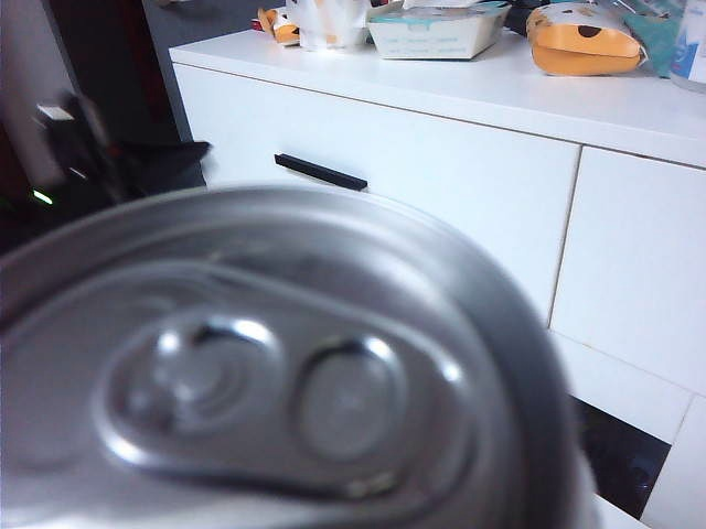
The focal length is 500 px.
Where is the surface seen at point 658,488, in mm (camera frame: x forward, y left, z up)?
(497, -295, -224)

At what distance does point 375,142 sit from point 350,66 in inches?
4.03

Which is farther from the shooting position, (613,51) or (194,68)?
(194,68)

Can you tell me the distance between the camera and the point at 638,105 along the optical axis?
39.6cm

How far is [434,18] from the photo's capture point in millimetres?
538

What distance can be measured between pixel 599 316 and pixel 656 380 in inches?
2.85

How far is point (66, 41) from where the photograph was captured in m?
1.630

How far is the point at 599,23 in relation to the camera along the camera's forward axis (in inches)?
17.78

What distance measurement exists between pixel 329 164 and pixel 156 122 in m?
1.643

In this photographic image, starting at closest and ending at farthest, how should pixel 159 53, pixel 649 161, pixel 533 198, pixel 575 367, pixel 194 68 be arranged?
pixel 649 161, pixel 533 198, pixel 575 367, pixel 194 68, pixel 159 53

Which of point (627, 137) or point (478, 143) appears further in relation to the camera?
point (478, 143)

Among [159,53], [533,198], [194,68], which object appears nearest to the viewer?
[533,198]

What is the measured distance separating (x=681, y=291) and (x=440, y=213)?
22.3 cm

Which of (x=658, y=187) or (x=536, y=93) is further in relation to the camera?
(x=536, y=93)

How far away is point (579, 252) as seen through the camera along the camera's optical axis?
43.5 cm

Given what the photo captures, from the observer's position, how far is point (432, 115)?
0.474 meters

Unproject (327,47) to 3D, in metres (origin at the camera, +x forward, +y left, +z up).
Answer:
(0.623, 0.040, 0.266)

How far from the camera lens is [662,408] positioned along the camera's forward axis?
451 millimetres

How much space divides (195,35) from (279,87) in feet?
3.064

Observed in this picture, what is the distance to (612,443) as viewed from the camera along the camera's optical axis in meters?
0.510

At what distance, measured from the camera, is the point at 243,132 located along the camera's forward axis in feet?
2.318

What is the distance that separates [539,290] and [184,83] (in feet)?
1.930

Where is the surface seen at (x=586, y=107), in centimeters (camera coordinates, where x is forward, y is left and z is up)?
(40.3, -18.1, 12.4)
